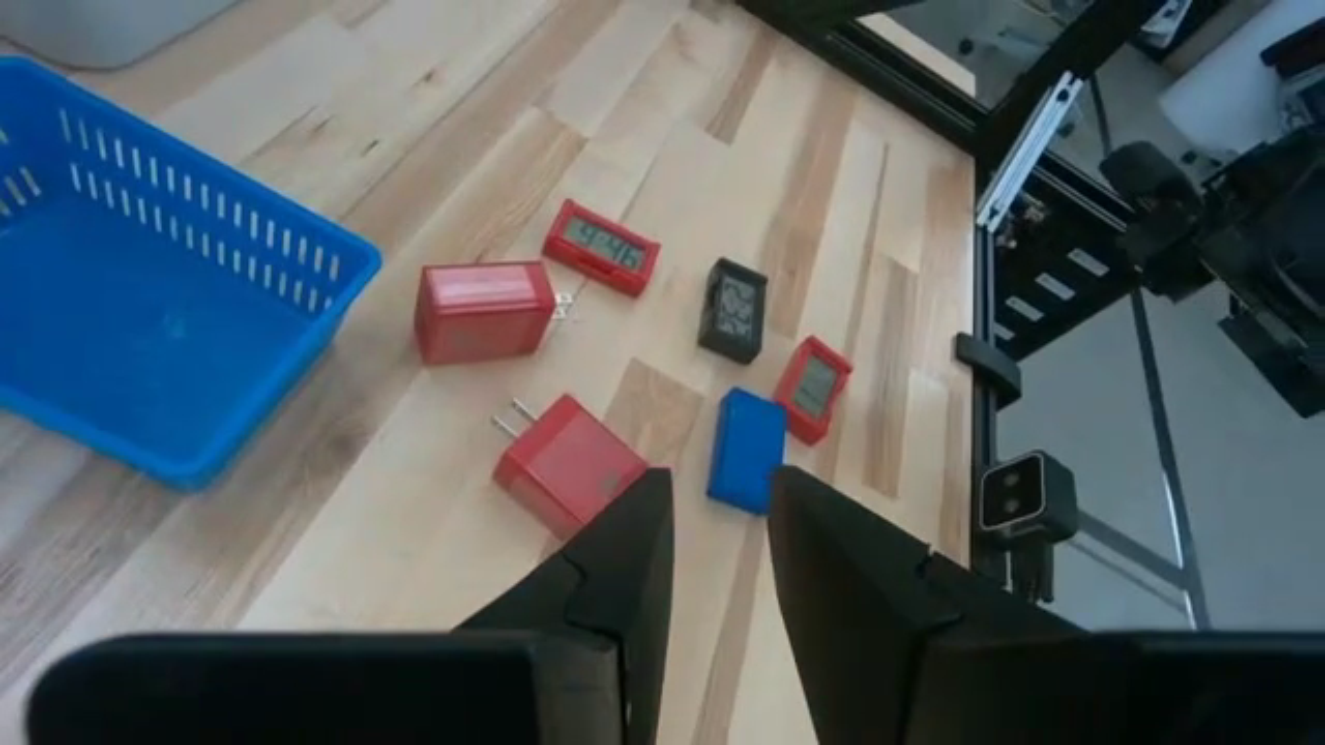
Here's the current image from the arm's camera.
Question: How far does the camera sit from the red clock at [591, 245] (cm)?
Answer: 38.6 centimetres.

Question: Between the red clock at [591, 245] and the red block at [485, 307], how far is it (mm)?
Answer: Looks like 107 millimetres.

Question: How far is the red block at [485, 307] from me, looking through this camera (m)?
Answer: It's 0.296 metres away.

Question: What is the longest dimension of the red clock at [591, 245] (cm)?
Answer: My estimate is 6.1 centimetres.

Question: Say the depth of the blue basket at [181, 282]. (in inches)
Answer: Roughly 11.2 inches.

